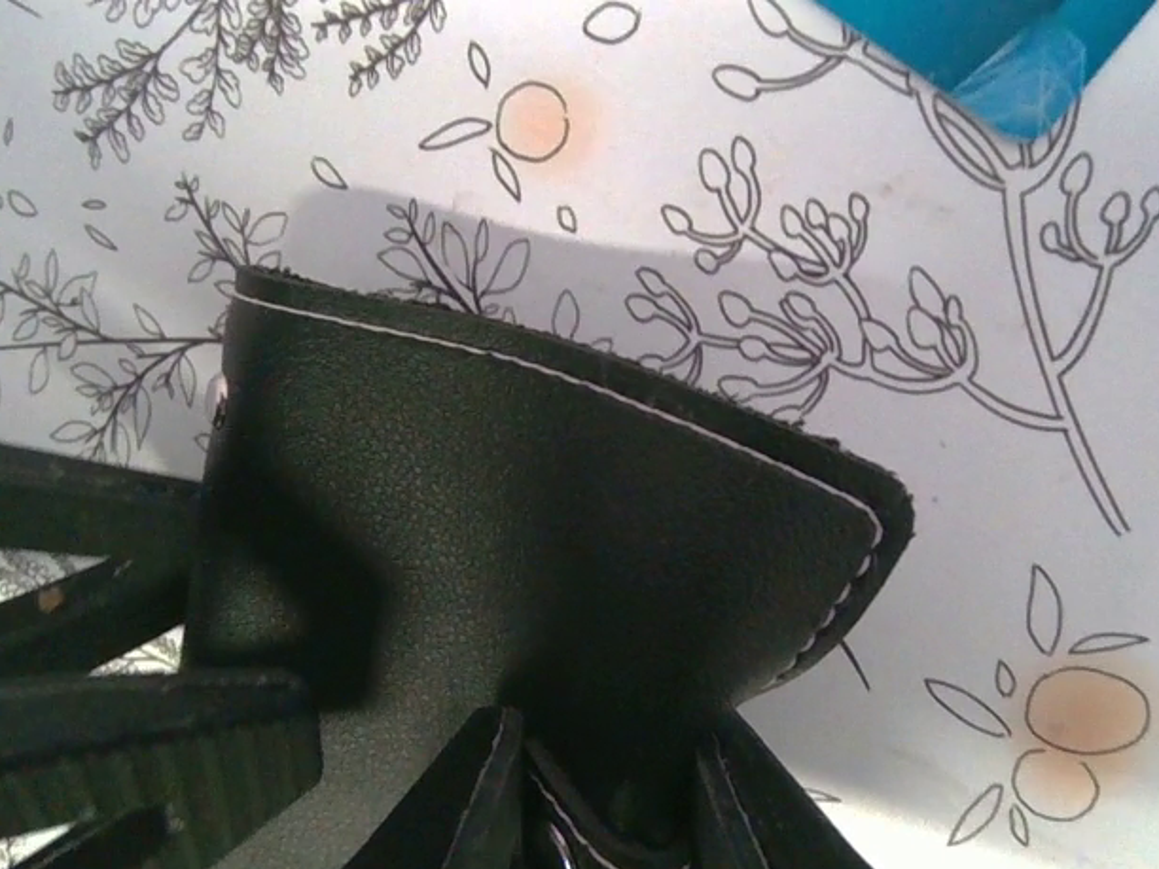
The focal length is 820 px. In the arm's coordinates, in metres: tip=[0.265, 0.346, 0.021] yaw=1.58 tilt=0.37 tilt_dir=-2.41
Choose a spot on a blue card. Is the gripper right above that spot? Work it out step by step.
Blue card: pixel (1012, 55)
Where the gripper would land: (616, 750)
Offset right in the image ≈ 0.040 m
Offset up in the image ≈ 0.075 m
Image right, in the arm's axes = (cos(yaw), sin(yaw)) = (cos(1.58), sin(1.58)) = (-0.009, 1.000)
Image up, in the arm's axes = (-sin(yaw), cos(yaw)) = (-1.000, -0.009)
Move = offset right * image right + offset up * image up = 0.040 * (-0.009, 1.000) + 0.075 * (-1.000, -0.009) = (-0.075, 0.039) m
Target = tip + move = (0.265, 0.346) + (-0.075, 0.039) = (0.190, 0.385) m
Distance to move = sqrt((-0.075)^2 + 0.039^2) = 0.085 m
Lined up (within 0.02 m)? 0.085 >= 0.02, so no
